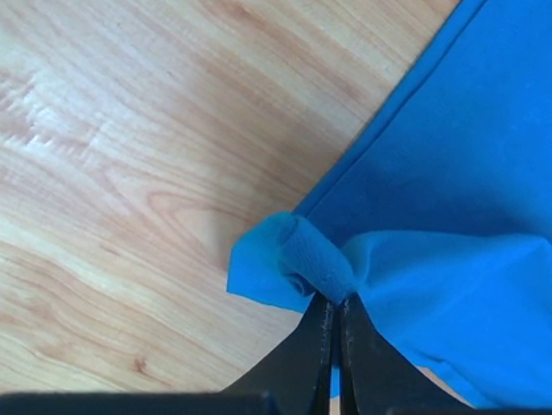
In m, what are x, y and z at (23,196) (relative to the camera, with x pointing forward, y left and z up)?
(0.221, 0.101, 0.004)

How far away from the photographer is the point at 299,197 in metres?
0.24

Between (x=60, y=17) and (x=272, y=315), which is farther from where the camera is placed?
(x=272, y=315)

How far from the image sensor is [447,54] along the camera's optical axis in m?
0.22

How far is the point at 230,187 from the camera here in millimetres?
231

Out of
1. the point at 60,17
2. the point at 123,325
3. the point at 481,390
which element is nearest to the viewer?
the point at 60,17

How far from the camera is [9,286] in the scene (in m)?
0.23

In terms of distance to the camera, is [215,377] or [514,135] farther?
[215,377]

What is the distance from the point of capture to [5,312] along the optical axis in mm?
236

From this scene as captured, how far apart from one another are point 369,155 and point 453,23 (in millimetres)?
68

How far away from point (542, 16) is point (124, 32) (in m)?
0.18

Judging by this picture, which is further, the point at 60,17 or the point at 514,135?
the point at 514,135

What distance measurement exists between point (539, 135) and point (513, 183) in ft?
0.09

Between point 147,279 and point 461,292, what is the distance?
16.1cm

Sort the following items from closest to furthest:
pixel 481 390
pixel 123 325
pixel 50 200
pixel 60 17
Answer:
pixel 60 17 → pixel 50 200 → pixel 123 325 → pixel 481 390

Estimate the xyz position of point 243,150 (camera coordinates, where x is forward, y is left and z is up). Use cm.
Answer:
(22.6, 1.3, 2.4)

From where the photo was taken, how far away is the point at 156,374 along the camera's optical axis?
256 millimetres

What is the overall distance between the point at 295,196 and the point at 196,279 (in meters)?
0.06

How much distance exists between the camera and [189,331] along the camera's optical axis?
0.25 meters

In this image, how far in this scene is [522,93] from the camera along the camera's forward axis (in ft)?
0.77

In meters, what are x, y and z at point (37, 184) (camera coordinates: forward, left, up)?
(0.220, 0.095, 0.009)

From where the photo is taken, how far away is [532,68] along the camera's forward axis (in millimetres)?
230

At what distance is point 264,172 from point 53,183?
0.281ft
